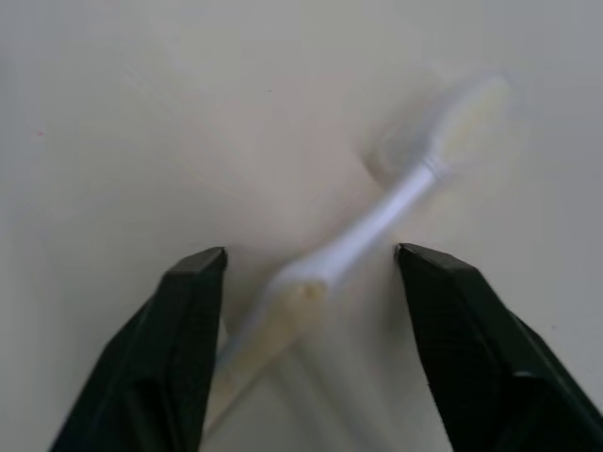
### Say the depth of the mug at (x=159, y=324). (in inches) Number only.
not visible

### toothbrush visible?
yes

